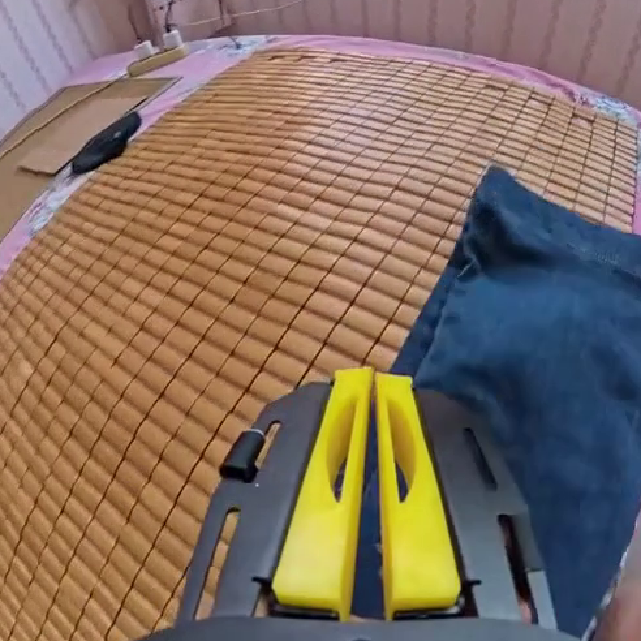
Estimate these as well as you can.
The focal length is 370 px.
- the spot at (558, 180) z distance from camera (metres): 0.417
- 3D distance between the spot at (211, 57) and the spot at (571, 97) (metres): 0.947
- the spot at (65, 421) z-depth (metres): 0.376
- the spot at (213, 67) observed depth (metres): 0.869
